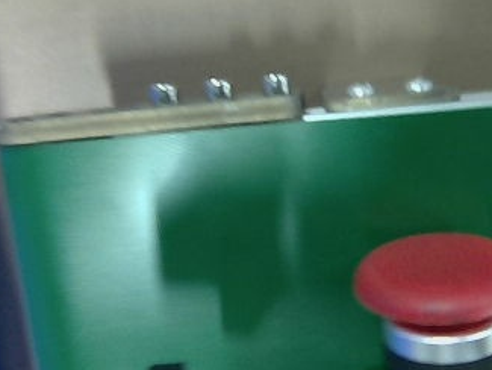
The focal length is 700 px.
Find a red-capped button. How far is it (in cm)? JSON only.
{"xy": [423, 281], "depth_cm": 18.1}
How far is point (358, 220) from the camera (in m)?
0.189
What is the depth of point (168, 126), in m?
0.183
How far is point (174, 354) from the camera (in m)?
0.195
